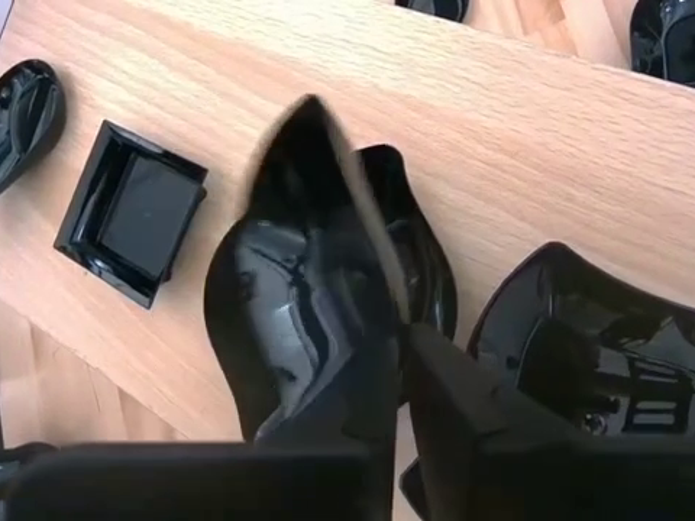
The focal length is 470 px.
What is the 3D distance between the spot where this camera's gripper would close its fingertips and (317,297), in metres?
0.03

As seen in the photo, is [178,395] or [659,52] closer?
[178,395]

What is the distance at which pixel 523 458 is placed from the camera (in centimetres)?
5.3

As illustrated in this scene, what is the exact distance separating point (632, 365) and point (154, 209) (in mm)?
186

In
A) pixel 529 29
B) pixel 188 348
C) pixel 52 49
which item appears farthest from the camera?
pixel 529 29

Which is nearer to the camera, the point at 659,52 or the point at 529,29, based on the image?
the point at 659,52

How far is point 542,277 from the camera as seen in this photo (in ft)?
0.41

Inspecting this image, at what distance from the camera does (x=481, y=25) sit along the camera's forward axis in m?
0.32

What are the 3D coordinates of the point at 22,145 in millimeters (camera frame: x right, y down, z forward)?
(-158, -56, 231)

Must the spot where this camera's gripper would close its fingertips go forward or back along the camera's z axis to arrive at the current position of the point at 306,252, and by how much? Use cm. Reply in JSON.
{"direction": "forward", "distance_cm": 2.3}

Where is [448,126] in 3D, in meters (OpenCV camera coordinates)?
(0.037, -0.049, 0.171)

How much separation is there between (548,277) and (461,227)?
0.05 metres

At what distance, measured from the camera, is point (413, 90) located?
17.6 centimetres

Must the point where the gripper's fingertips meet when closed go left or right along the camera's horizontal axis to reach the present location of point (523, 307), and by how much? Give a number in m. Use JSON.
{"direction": "right", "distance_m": 0.033}

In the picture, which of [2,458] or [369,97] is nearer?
[369,97]

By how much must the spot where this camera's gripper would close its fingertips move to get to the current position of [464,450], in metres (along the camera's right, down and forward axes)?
(0.004, 0.009, -0.040)

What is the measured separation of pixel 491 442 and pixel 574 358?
0.07m

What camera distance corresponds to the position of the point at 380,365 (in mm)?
81

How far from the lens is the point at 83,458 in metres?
0.04

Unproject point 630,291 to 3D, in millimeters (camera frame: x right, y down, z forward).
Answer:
(73, 8, 119)

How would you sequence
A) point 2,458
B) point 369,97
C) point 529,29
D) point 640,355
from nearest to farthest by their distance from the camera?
point 640,355 < point 369,97 < point 529,29 < point 2,458

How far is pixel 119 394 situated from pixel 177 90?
290mm

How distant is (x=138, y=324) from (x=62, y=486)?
0.19 meters

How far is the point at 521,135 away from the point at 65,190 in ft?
0.70

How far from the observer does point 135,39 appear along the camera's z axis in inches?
8.90

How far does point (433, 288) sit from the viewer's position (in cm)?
14.2

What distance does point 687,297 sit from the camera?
14.0 cm
